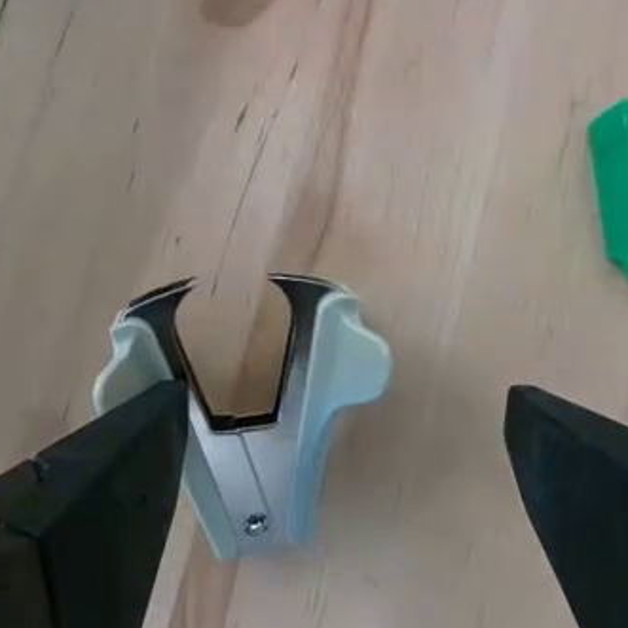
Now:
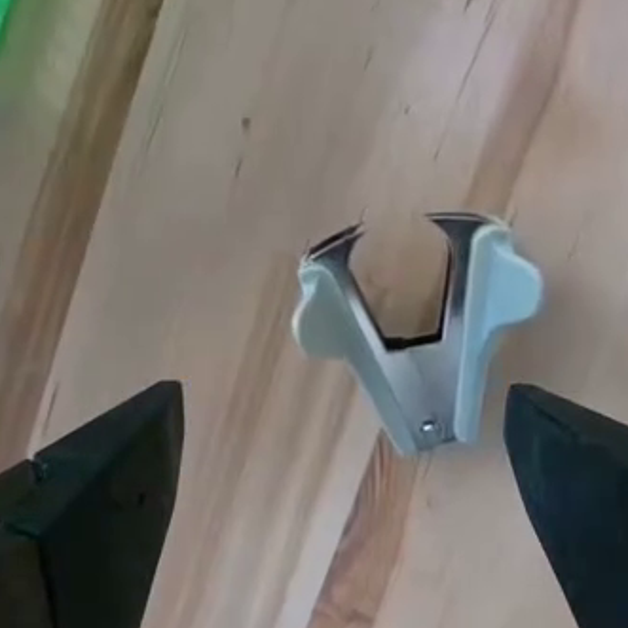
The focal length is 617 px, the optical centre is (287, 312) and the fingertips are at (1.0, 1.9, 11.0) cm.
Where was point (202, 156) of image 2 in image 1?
out of view
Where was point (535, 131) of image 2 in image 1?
[319, 252]
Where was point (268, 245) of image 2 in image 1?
[21, 401]
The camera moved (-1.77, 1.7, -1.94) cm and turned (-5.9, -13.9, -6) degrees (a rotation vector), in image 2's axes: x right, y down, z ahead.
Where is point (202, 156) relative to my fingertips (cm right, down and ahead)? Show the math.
Same point in image 1: out of view, so can't triangulate
Depth by eye ~ 15.8 cm
Right of the camera = (x - centre x) * depth / focal length = (202 - 287) * 15.8 / 617 = -2.2 cm
Down from the camera = (y - centre y) * depth / focal length = (156 - 312) * 15.8 / 617 = -4.0 cm
From the fingertips = (right, down, depth) - fingertips = (-2.2, -4.0, 15.8) - (1.0, 1.9, 11.0) = (-3.2, -5.9, 4.8) cm
Between the fingers? no
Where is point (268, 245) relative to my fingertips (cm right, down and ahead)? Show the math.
Same point in image 1: (21, 401)
Lens distortion: small
Corrected for the turn = (21, 401) rotated by (5.9, 13.9, 6) degrees = (182, 314)
Disparity in x = 182 - 268 = -86 px
Pixels from centre = 182 - 287 = -105 px
Depth = (focal length * move right - pixels from centre * move ahead) / disparity = (617 * (-1.77) - (-105) * (-1.94)) / (-86) = (-1092.09 - 203.7) / (-86) = -1295.79 / (-86) = 15.1 cm
Right of the camera = (x - centre x) * depth / focal length = (268 - 287) * 15.1 / 617 = -0.5 cm
Down from the camera = (y - centre y) * depth / focal length = (245 - 312) * 15.1 / 617 = -1.6 cm
From the fingertips = (right, down, depth) - fingertips = (-0.5, -1.6, 15.1) - (1.0, 1.9, 11.0) = (-1.5, -3.5, 4.1) cm
Between the fingers? no
